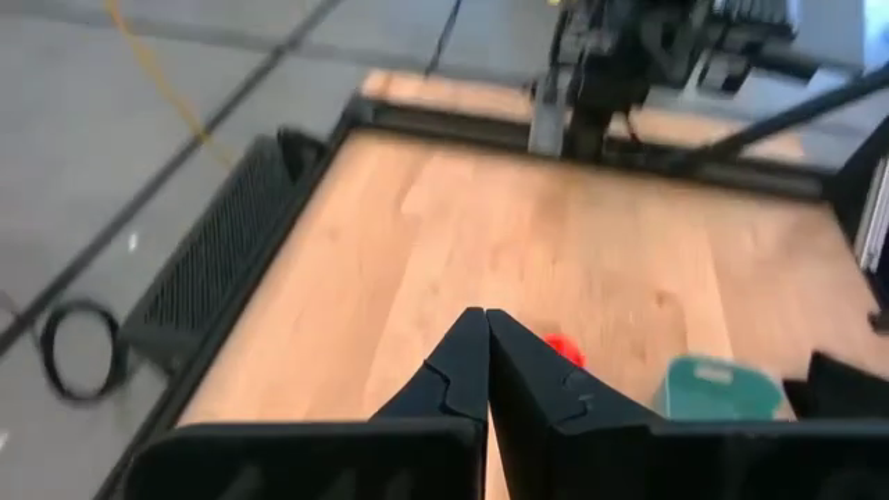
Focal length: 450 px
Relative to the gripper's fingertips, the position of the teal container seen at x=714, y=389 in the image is lower.
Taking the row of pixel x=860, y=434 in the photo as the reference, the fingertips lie above it.
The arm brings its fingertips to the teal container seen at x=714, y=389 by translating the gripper 0.254 m right, 0.222 m down and 0.275 m forward.
